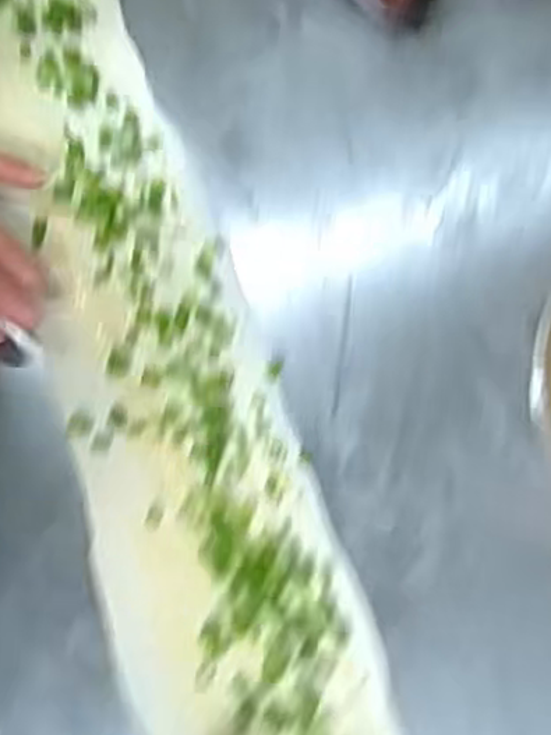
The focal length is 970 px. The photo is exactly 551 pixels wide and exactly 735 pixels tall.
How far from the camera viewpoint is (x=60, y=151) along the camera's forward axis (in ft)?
1.645

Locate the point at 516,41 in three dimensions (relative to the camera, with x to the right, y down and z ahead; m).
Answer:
(0.139, -0.190, 0.568)

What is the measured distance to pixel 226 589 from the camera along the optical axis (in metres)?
0.469

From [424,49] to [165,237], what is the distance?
174mm

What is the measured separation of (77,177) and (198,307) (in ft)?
0.309

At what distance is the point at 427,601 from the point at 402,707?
49mm

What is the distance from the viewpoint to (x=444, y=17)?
1.692ft

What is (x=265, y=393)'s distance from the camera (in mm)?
490

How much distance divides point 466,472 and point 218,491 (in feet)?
0.406

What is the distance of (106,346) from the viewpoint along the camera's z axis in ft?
1.594

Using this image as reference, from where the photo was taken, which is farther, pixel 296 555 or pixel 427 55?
pixel 427 55

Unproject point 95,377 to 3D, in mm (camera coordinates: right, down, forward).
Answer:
(-90, 5, 480)

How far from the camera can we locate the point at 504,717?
19.47 inches

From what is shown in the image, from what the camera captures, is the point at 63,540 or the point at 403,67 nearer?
the point at 63,540

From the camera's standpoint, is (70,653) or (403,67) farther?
(403,67)

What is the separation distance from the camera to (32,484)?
472 mm

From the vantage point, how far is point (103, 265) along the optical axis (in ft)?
1.612

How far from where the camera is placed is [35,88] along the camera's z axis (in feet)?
1.659

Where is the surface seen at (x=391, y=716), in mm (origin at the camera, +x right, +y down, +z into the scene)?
(51, 157, 469)

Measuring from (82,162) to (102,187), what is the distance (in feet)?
0.059

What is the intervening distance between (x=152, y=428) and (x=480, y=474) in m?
0.164
